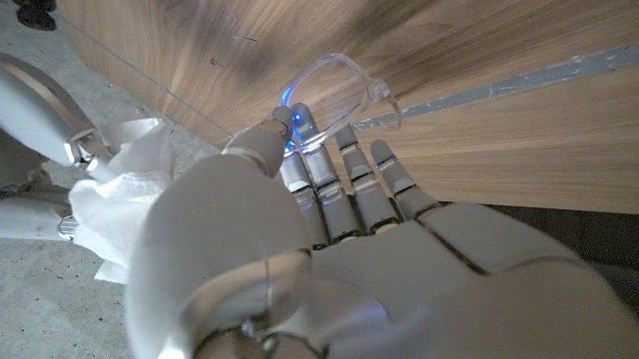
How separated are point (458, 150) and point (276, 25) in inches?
11.35

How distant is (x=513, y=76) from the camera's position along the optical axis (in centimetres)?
20.7

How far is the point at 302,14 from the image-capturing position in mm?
237

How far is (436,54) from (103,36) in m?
0.604

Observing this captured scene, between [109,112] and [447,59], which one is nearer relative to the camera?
[447,59]

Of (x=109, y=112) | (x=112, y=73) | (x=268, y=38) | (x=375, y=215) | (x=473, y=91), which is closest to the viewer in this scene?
(x=375, y=215)

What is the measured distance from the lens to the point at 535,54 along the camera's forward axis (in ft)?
0.609

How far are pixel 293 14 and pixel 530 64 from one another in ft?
0.751

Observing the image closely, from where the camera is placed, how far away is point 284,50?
0.951 feet

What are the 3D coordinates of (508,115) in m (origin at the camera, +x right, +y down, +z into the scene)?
(0.211, -0.070, 0.242)

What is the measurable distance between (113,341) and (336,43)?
3.068 ft

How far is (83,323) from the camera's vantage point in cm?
62.1

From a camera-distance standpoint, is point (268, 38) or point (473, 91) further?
point (268, 38)

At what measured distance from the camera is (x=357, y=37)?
0.234 metres

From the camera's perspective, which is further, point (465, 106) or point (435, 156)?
point (435, 156)

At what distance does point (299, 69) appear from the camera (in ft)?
1.011

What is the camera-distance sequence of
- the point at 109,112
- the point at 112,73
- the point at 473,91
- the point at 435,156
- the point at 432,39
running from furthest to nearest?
the point at 109,112 > the point at 112,73 > the point at 435,156 > the point at 473,91 > the point at 432,39

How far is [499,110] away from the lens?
241 millimetres

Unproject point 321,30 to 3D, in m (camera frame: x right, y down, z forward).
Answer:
(0.008, -0.157, 0.244)

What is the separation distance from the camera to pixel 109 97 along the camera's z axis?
0.676 meters

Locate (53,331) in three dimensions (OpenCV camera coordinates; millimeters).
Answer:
(-692, 357, 590)

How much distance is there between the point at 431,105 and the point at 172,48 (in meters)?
0.425

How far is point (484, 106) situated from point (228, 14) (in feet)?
1.042
